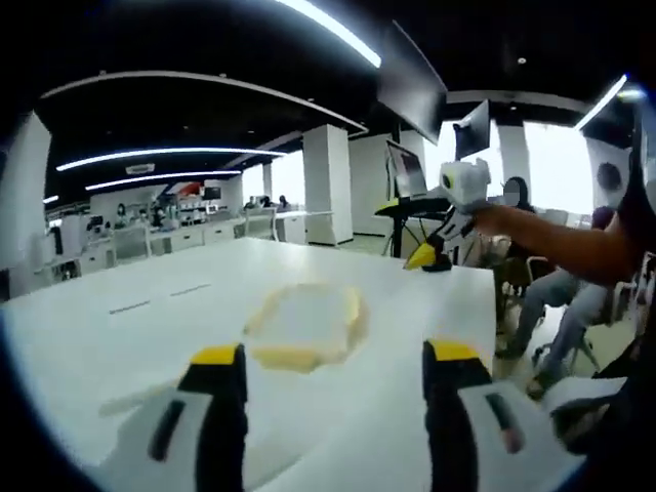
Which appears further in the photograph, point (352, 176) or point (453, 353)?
point (352, 176)

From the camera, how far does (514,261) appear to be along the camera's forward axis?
3.735 ft

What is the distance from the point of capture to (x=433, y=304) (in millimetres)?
340

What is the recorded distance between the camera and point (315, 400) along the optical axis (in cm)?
16.8

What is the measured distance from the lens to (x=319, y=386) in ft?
0.614

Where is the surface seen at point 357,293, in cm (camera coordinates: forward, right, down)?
(41.2, 4.8, 9.3)

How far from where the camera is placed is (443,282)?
1.407 ft

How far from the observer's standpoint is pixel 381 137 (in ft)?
14.807

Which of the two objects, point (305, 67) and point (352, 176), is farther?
point (352, 176)

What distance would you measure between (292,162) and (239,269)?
554.6 cm

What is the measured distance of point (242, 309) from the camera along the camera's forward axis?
35.9cm

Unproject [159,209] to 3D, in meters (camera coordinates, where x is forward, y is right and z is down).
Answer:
(4.108, -4.365, -0.908)

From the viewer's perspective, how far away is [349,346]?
10.00 inches

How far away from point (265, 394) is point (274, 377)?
0.026m

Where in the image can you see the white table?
(124,328)

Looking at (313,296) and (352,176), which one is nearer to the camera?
(313,296)

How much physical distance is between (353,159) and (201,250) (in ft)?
15.645

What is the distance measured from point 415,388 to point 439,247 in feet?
0.633

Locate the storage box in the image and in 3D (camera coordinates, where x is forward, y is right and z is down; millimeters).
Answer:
(306, 326), at (305, -38, 120)
